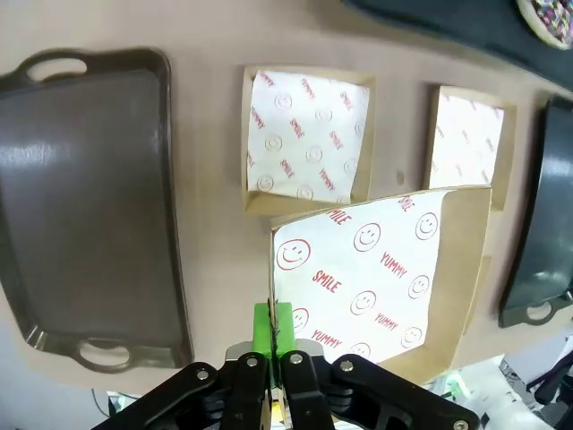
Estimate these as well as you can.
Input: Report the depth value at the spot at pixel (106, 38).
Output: 0.275 m
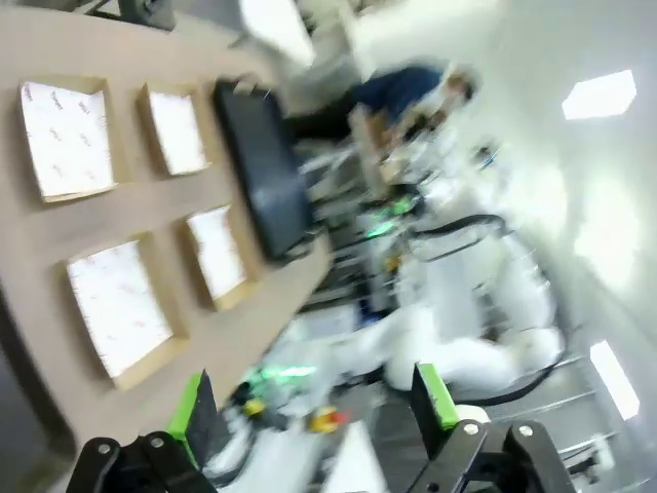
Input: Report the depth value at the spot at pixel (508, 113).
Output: 4.092 m
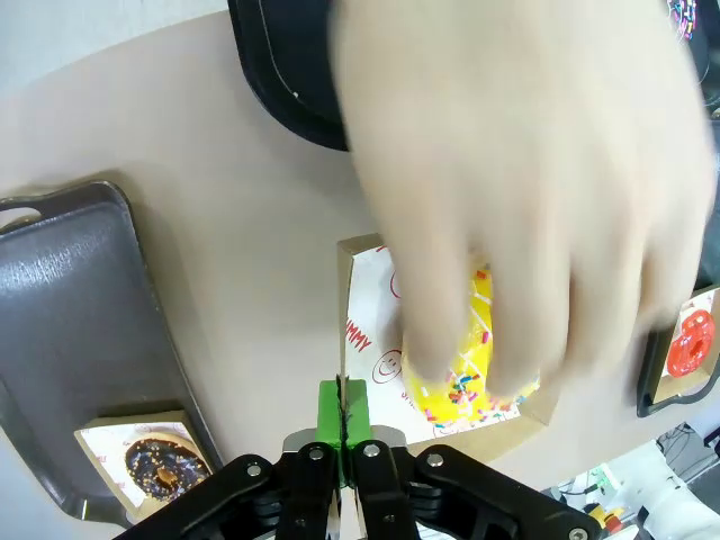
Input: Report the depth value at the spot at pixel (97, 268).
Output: 0.301 m
